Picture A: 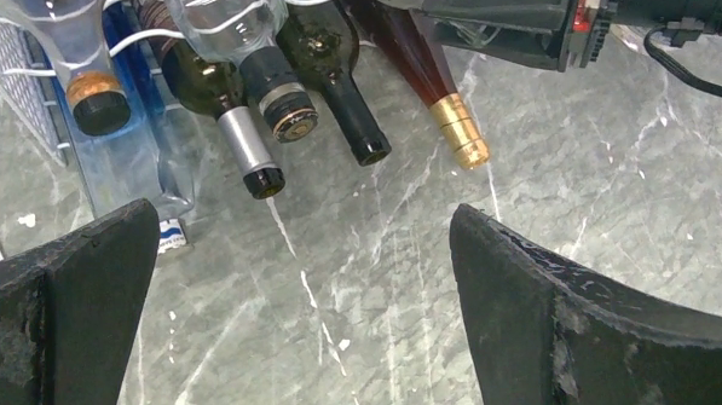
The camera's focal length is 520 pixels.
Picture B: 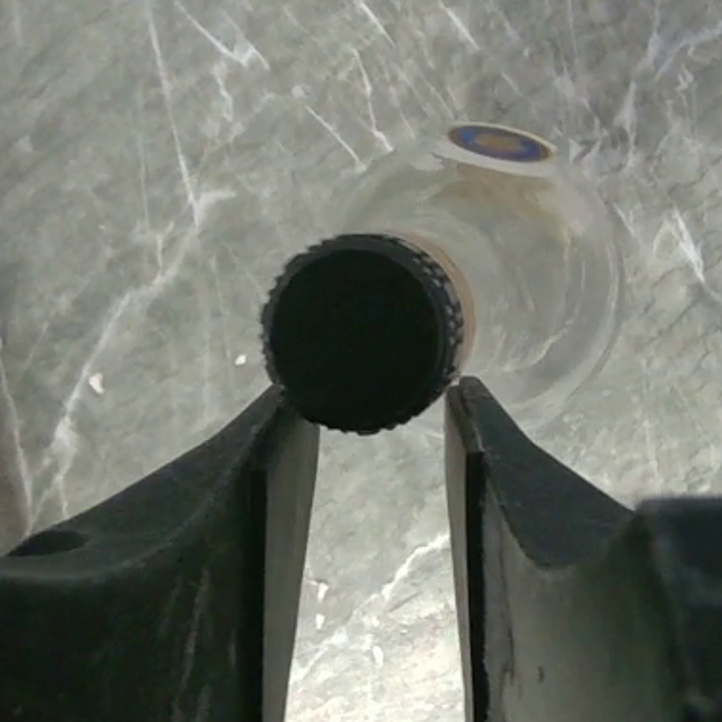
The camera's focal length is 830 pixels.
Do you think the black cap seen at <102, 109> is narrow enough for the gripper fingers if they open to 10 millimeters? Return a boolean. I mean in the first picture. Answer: false
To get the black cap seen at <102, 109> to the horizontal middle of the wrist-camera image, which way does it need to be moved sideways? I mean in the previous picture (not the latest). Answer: right
